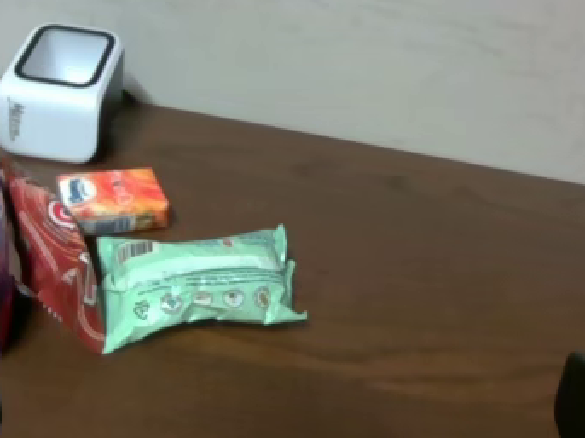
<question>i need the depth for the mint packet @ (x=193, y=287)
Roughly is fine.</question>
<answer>About 32 centimetres.</answer>
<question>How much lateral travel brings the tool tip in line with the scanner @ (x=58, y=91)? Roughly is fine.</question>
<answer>Left by 18 centimetres.</answer>
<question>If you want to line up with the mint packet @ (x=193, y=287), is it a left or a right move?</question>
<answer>Left.</answer>
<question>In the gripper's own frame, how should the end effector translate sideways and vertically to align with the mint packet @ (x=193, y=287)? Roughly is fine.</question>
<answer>Left by 5 centimetres, down by 10 centimetres.</answer>
